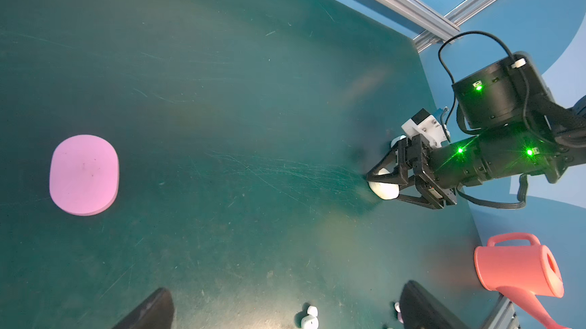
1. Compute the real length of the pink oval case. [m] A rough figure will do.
0.06
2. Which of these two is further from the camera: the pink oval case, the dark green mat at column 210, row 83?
dark green mat
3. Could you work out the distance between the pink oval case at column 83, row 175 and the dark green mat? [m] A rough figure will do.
0.16
